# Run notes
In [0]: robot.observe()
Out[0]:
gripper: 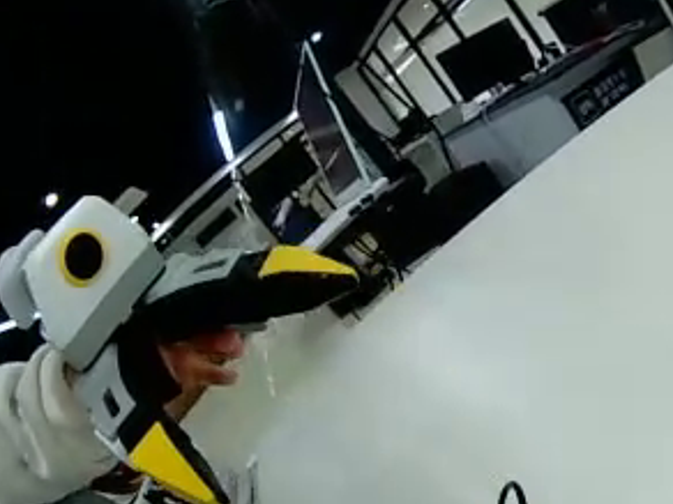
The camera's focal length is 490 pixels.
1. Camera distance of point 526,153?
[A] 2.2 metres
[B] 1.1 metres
A
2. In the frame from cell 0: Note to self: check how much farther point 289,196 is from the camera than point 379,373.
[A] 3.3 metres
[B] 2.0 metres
A
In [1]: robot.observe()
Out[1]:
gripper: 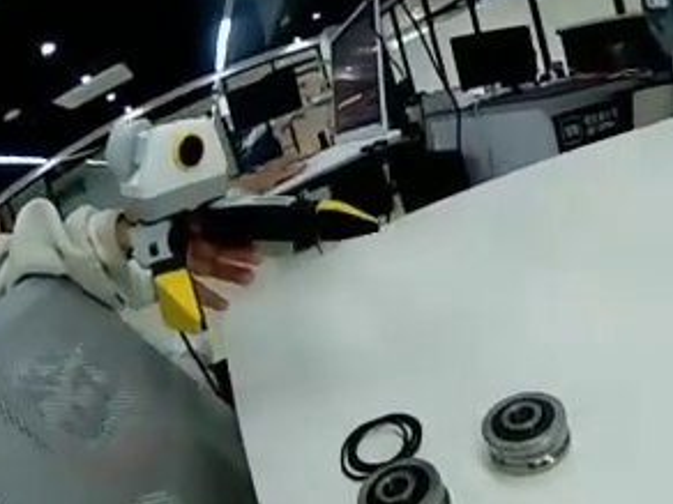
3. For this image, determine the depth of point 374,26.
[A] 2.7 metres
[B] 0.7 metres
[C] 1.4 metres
B
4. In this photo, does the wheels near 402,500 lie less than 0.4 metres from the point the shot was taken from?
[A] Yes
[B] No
A
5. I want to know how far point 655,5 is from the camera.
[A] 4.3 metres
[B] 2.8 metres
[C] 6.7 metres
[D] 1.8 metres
D
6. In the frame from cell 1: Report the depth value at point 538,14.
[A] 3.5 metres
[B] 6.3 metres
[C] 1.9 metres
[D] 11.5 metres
A
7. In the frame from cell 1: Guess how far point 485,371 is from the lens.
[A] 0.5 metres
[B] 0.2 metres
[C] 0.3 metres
C
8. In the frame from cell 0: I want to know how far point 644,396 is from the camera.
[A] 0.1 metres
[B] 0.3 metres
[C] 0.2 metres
C
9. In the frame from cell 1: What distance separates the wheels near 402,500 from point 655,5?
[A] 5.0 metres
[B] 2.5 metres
B
